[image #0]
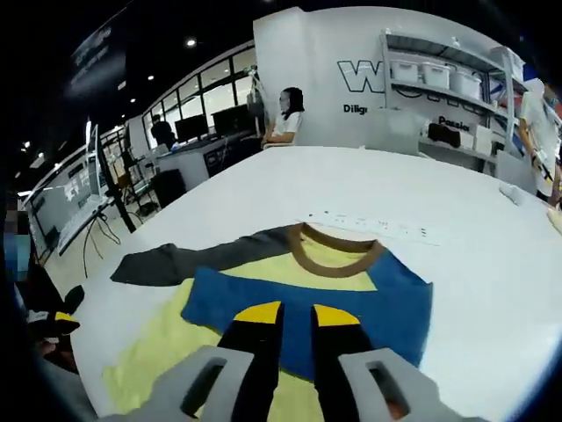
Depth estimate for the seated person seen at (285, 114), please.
1.709 m
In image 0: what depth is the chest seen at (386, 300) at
0.188 m
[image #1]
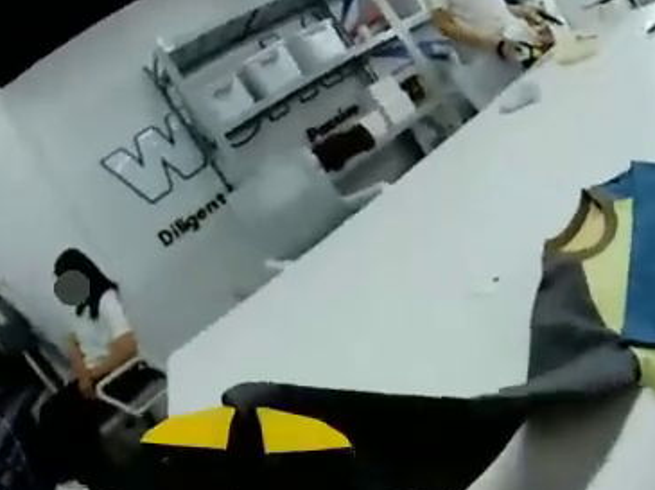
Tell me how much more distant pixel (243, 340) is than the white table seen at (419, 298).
0.198 m
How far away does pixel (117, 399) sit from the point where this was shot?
1.395 m
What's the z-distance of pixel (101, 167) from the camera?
2.118 m
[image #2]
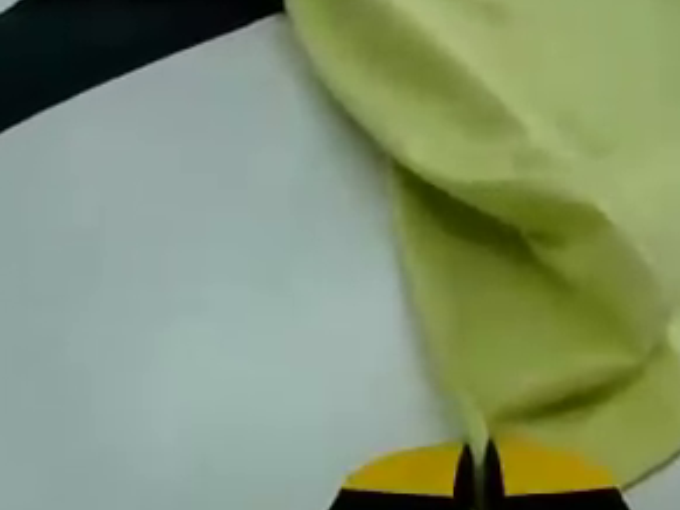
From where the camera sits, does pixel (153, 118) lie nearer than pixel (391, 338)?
no
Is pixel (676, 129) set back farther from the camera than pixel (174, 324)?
yes
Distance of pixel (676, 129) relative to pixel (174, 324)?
0.205 m
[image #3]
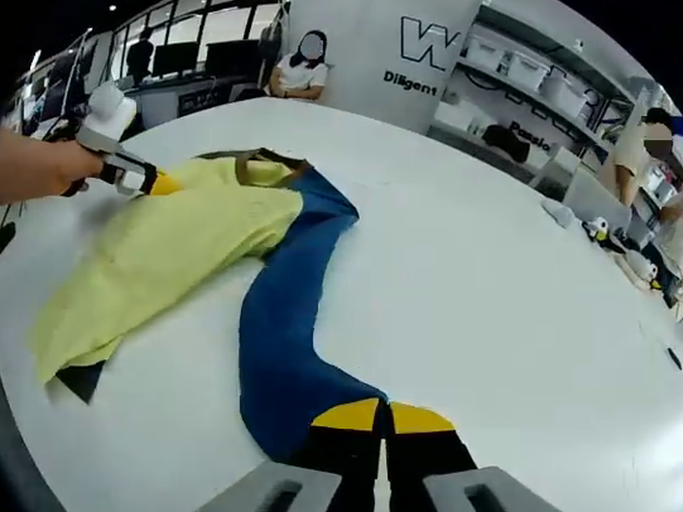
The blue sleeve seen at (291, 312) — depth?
0.200 m
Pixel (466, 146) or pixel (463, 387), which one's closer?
pixel (463, 387)
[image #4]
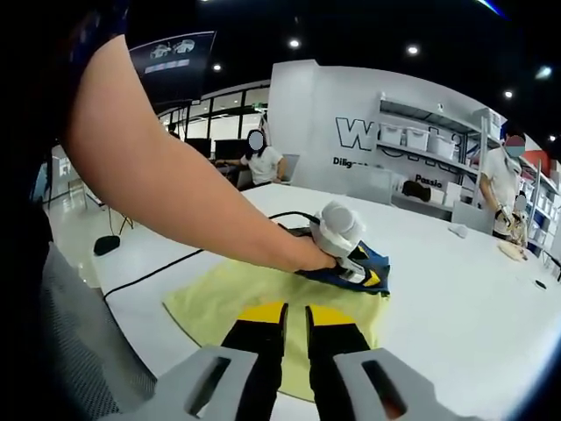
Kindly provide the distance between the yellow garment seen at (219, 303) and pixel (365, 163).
2.672 m
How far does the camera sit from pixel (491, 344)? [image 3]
0.231 m
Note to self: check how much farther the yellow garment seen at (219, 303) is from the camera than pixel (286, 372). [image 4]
0.098 m
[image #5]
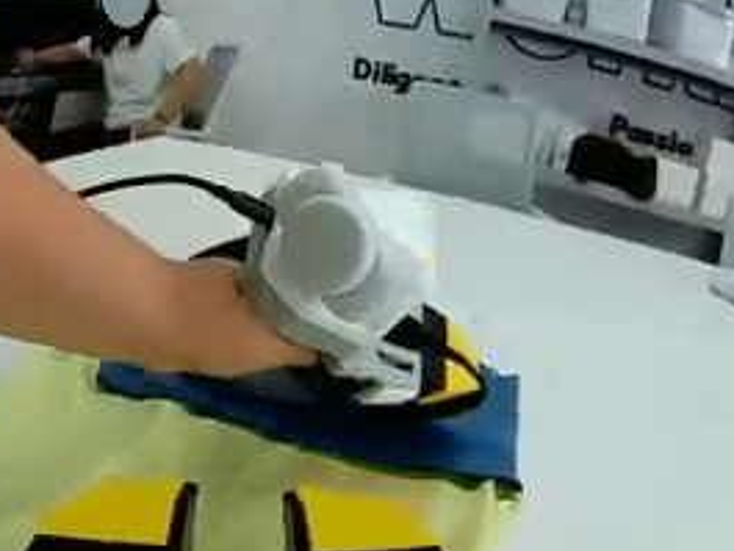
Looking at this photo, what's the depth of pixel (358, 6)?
2.573 m
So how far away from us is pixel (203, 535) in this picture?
0.275 m
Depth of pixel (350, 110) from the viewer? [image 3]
2.406 m
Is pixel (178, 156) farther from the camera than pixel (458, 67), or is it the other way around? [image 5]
pixel (458, 67)
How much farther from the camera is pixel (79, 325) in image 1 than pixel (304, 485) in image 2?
1.372 m
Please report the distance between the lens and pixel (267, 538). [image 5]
0.285 m
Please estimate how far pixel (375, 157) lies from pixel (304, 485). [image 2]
0.106 m
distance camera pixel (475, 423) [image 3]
0.166 m
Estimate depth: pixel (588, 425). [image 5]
0.460 m
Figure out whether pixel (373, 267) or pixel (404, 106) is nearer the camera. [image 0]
pixel (373, 267)
